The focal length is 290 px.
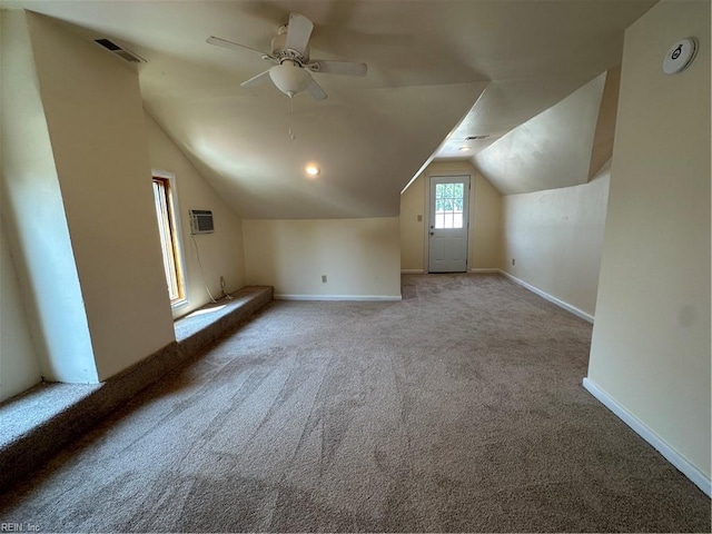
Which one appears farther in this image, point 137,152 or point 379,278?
point 379,278

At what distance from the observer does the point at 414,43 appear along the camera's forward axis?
5.97 ft

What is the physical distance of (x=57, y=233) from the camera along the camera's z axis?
1.68 m

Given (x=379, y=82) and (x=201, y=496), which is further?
(x=379, y=82)

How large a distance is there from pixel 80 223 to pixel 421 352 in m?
2.65

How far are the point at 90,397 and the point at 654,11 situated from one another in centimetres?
380

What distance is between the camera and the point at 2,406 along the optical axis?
165cm

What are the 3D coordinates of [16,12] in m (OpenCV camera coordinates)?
(-1.76, -1.32, 1.51)

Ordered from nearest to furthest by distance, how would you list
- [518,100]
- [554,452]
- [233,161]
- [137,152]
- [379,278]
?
[554,452] < [137,152] < [518,100] < [233,161] < [379,278]

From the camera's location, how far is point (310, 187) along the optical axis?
3688 millimetres

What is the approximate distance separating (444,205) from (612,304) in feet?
14.5

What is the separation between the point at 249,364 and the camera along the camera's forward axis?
2531 mm

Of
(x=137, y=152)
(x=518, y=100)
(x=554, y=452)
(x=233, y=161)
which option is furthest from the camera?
(x=233, y=161)

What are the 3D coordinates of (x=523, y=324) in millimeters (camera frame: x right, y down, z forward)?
(1890, 647, 3287)

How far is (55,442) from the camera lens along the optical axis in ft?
5.14

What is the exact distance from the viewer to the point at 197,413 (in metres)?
1.90

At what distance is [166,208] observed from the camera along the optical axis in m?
3.03

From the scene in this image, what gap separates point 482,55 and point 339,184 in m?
2.00

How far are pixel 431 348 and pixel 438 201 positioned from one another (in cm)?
395

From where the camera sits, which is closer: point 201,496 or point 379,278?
point 201,496

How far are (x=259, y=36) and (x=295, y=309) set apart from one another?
305 cm

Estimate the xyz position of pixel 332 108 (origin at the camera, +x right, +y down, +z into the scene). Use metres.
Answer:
(-0.21, -1.42, 2.61)

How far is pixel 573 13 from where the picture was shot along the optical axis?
1.56 metres
